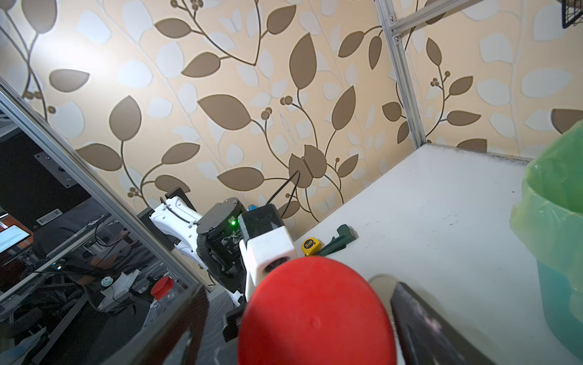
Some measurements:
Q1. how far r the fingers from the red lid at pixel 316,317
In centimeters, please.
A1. 1.5

